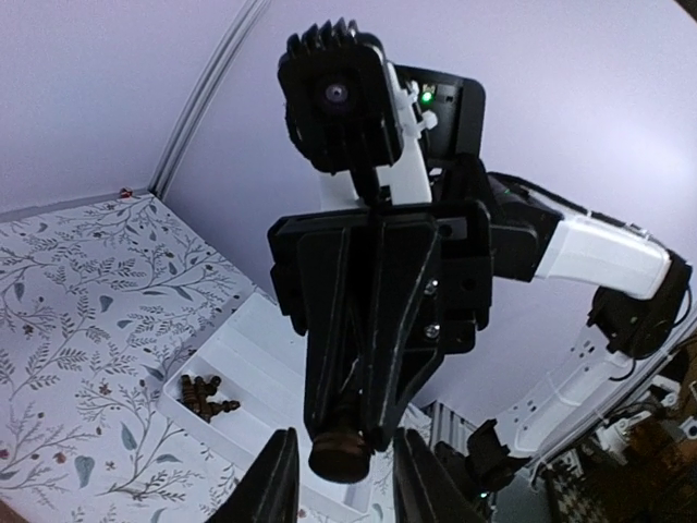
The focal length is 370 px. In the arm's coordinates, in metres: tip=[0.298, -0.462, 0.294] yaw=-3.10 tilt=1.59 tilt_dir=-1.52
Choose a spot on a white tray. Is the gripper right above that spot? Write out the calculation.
White tray: at (265, 381)
Spot straight below the gripper: (346, 443)
Offset right in the picture ≈ 0.056 m, after correcting for the viewing angle (in raw pixels, the point is left of the landing spot)
Offset up in the picture ≈ 0.302 m
Picture right, in the arm's axes = (cos(yaw), sin(yaw)) = (cos(-3.10), sin(-3.10)) = (-0.999, -0.042)
Picture up, in the arm's axes = (-sin(yaw), cos(yaw)) = (0.042, -0.999)
Move = offset right × picture right + offset up × picture up = 0.056 × (-0.999, -0.042) + 0.302 × (0.042, -0.999) = (-0.043, -0.304) m
Goal = tip + move = (0.298, -0.462) + (-0.043, -0.304) = (0.255, -0.766) m
Distance to move = √((-0.043)² + (-0.304)²) = 0.307 m
Lined up (within 0.02 m)? 0.307 ≥ 0.02, so no
